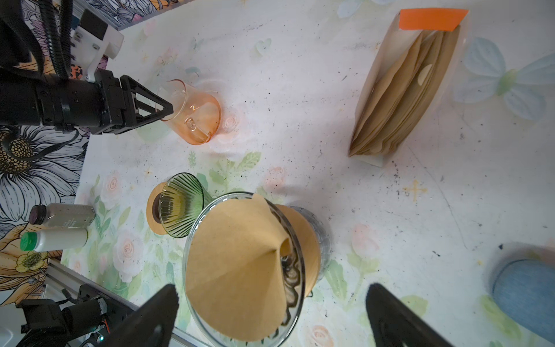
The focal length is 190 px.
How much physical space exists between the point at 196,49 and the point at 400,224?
54.5 cm

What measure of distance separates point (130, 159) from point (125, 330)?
0.561 metres

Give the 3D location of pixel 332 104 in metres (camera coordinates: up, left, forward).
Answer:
(0.120, -0.098, 0.316)

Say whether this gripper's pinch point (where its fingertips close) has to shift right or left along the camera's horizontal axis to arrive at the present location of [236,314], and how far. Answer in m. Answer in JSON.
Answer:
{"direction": "left", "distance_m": 0.027}

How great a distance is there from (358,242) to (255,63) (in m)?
0.360

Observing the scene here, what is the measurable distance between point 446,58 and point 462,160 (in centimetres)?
12.4

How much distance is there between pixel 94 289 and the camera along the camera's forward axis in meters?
0.483

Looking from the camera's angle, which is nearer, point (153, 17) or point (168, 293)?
point (168, 293)

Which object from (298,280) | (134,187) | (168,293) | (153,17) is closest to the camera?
(168,293)

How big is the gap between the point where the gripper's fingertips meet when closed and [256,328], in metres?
0.066

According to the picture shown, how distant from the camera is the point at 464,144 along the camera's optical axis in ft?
0.792

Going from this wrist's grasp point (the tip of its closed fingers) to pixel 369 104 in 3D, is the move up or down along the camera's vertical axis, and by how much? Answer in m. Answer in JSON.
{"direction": "up", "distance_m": 0.135}

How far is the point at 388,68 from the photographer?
0.672 feet

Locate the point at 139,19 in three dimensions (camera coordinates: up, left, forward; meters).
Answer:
(0.499, 0.432, 0.632)

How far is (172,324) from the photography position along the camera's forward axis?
8.7 centimetres

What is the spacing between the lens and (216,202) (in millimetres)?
163

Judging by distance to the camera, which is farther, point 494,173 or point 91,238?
point 91,238

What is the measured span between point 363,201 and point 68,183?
0.862m

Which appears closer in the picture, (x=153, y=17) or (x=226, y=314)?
(x=226, y=314)

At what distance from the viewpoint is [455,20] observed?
171 millimetres

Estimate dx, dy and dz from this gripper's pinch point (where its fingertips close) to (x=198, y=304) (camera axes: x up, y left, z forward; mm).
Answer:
(-41, 59, 63)

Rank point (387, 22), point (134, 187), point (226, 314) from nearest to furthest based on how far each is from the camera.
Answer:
point (226, 314), point (387, 22), point (134, 187)

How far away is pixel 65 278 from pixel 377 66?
85.8 centimetres

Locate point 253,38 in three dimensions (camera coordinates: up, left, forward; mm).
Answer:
(283, 40, 405)

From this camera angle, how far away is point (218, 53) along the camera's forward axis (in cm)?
43.9

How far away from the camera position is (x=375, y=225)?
0.266 metres

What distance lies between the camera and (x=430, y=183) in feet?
0.817
